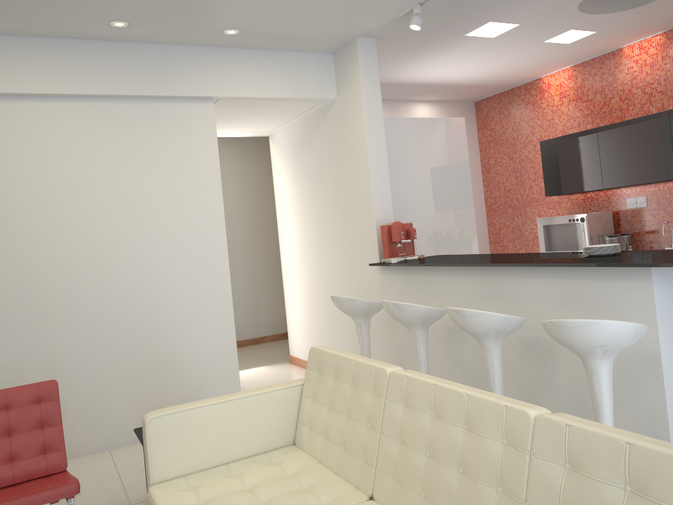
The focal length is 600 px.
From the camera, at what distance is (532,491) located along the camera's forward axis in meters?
1.68

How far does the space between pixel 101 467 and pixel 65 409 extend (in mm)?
550

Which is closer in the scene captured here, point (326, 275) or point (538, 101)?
point (326, 275)

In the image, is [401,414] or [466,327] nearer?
[401,414]

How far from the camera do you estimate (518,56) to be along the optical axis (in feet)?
20.6

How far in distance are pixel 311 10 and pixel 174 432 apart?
3153 millimetres

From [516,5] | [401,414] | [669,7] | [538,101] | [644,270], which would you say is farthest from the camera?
[538,101]

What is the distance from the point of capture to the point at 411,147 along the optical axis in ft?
18.2

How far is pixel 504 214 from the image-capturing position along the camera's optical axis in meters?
8.14

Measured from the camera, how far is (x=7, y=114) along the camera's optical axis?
14.4ft

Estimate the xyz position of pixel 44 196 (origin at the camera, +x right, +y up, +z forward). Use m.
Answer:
(-2.22, 0.43, 4.50)

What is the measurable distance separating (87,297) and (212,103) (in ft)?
6.26

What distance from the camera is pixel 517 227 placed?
26.1 feet

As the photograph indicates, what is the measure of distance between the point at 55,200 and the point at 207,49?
1.76m

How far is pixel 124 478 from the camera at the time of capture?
4.08 meters

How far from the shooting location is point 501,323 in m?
3.25

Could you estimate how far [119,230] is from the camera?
15.6ft

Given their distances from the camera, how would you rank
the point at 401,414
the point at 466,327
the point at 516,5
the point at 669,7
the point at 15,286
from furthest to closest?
the point at 669,7
the point at 516,5
the point at 15,286
the point at 466,327
the point at 401,414

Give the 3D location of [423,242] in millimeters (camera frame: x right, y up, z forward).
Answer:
(820, 96, 5587)

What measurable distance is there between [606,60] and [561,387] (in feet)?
14.7

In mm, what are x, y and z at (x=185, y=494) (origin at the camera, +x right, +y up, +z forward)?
(-650, -1038, 2623)

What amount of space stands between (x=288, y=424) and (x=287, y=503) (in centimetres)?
66
